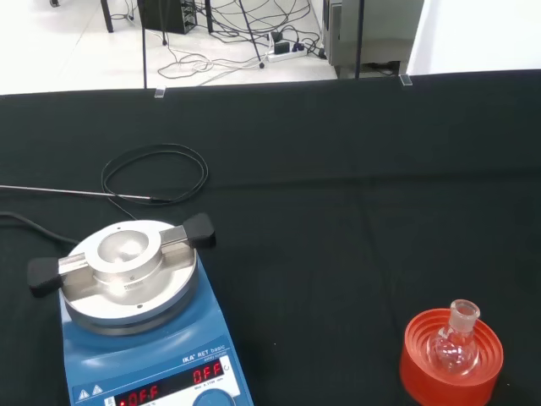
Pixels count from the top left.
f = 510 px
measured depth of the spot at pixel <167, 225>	23 in
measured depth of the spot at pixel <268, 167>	33 in
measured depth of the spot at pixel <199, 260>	23 in
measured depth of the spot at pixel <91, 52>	114 in
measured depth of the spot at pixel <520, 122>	37 in
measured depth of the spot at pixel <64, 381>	22 in
